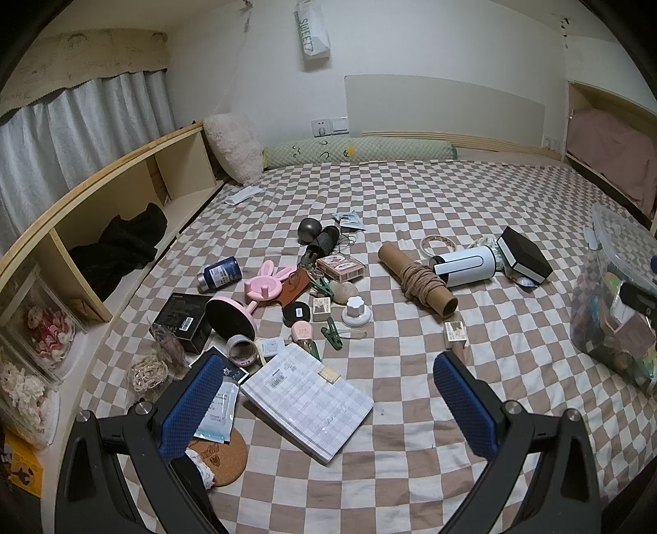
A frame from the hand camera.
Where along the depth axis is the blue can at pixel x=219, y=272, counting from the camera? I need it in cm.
Approx. 48.0 centimetres.
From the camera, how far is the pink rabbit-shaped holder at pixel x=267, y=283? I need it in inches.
Approx. 18.9 inches.
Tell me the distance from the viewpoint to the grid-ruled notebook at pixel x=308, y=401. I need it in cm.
Approx. 29.2 centimetres.
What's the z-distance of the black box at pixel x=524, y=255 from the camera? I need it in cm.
Approx. 38.1 centimetres.
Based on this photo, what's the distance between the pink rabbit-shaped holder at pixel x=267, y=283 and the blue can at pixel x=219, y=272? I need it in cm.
Approx. 10.4 centimetres.
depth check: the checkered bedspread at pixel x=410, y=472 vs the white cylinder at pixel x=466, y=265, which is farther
The white cylinder.
